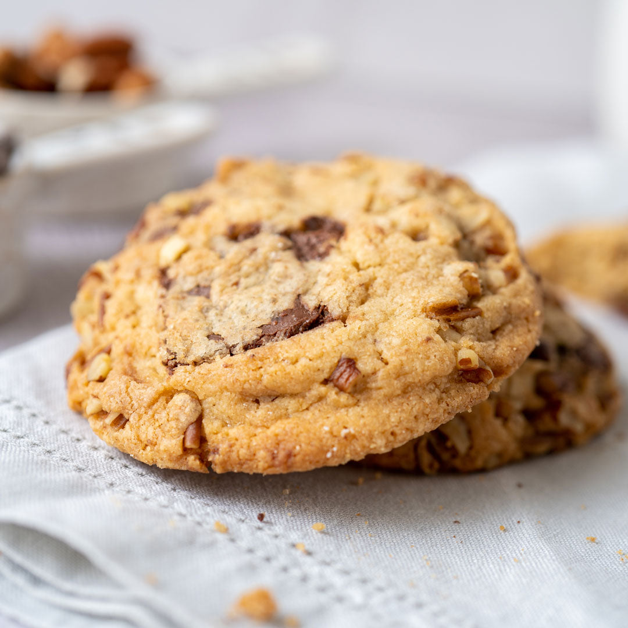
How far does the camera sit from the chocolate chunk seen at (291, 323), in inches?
8.0 inches
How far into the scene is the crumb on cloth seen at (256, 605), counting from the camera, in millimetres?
175 millimetres
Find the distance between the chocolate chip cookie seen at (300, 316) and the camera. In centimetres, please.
20.5 centimetres
